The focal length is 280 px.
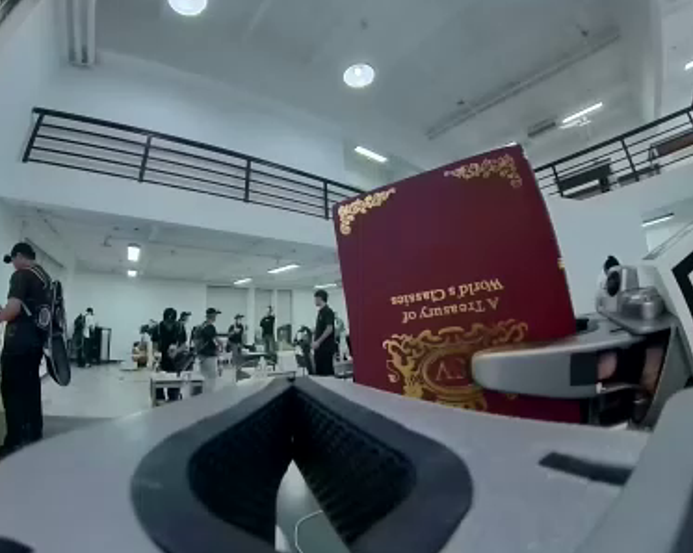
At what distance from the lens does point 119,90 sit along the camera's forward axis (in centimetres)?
274.7

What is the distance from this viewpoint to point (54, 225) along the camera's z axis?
10.554 ft

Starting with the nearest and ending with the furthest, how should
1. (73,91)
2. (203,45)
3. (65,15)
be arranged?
(65,15)
(73,91)
(203,45)

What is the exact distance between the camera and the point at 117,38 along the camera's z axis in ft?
8.083

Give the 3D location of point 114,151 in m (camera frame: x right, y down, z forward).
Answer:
(-3.033, -1.642, 2.671)

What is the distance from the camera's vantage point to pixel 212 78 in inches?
140.76

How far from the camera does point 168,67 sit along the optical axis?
3086 mm

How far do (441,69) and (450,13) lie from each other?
133.9cm

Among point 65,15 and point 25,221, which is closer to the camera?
point 65,15

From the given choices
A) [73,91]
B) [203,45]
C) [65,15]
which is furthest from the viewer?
[203,45]

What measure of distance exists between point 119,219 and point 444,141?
8.344 meters

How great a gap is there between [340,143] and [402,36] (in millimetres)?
2533

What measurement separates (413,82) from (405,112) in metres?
0.955

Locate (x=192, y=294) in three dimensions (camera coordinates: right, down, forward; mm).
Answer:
(-4492, 613, 7460)

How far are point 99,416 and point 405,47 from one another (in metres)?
8.057

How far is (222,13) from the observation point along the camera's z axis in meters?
3.109

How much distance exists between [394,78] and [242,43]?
3.271m

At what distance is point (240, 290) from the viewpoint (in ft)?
26.484

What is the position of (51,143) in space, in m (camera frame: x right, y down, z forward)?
(-3.701, -1.643, 2.082)

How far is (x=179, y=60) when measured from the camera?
3202 millimetres

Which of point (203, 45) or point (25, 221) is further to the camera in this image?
point (203, 45)

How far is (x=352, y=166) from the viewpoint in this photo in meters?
7.364
